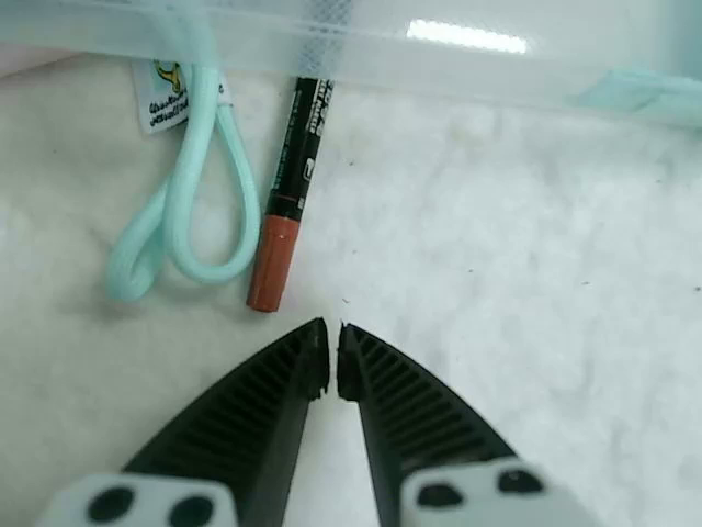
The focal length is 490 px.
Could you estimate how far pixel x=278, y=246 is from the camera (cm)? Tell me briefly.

About 15.1 centimetres from the camera.

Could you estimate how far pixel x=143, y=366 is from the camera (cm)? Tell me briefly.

About 14.7 centimetres from the camera.

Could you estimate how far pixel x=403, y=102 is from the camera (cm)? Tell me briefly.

About 17.1 centimetres from the camera.

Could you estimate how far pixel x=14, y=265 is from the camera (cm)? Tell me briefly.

About 14.6 centimetres from the camera.

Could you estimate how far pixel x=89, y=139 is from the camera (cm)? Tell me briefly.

About 15.3 centimetres from the camera.

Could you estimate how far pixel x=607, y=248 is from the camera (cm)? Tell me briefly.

About 18.1 centimetres from the camera.

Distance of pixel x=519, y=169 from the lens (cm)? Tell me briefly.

It's 17.7 centimetres away.

